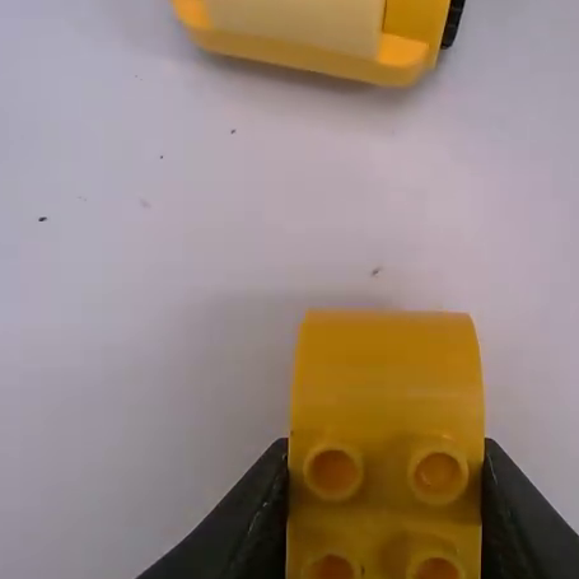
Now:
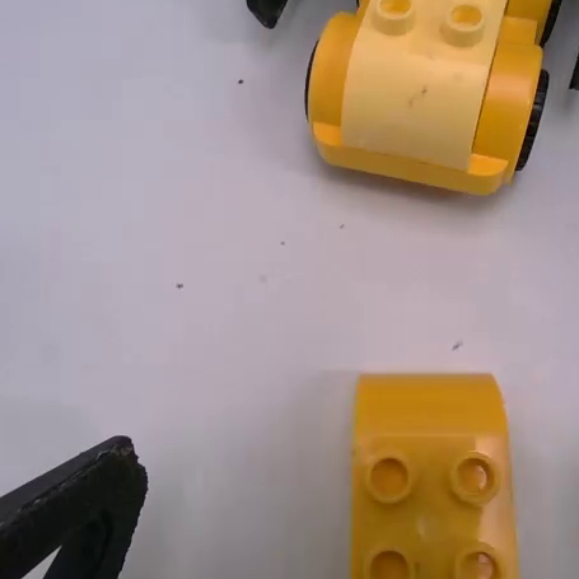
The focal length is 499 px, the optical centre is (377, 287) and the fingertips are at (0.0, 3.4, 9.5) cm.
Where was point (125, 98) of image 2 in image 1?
out of view
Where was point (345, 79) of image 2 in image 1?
out of view
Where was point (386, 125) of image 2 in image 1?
[263, 0]
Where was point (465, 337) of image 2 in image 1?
[387, 260]
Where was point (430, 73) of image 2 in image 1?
out of view
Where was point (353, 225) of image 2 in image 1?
[242, 127]
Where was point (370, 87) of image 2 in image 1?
out of view
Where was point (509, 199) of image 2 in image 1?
[435, 83]
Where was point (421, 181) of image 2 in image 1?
[321, 70]
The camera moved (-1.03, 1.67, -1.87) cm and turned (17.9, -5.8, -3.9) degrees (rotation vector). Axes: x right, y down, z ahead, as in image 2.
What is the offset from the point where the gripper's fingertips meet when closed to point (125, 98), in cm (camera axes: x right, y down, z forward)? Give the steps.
In image 1: out of view, so can't triangulate
Depth by eye ≈ 16.2 cm
Right of the camera = (x − centre x) × depth ÷ focal length = (125 − 377) × 16.2 ÷ 499 = -8.2 cm
Down from the camera = (y − centre y) × depth ÷ focal length = (98 − 287) × 16.2 ÷ 499 = -6.1 cm
Offset = (right, down, depth) − fingertips = (-8.2, -6.1, 16.2) − (0.0, 3.4, 9.5) = (-8.2, -9.5, 6.7) cm
If I closed now, would that point be between the fingertips? no
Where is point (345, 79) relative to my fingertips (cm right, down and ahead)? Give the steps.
In image 1: out of view, so can't triangulate
Depth by eye ≈ 12.1 cm
Right of the camera = (x − centre x) × depth ÷ focal length = (345 − 377) × 12.1 ÷ 499 = -0.8 cm
Down from the camera = (y − centre y) × depth ÷ focal length = (79 − 287) × 12.1 ÷ 499 = -5.0 cm
Offset = (right, down, depth) − fingertips = (-0.8, -5.0, 12.1) − (0.0, 3.4, 9.5) = (-0.8, -8.4, 2.6) cm
If I closed now, would that point be between the fingertips? no
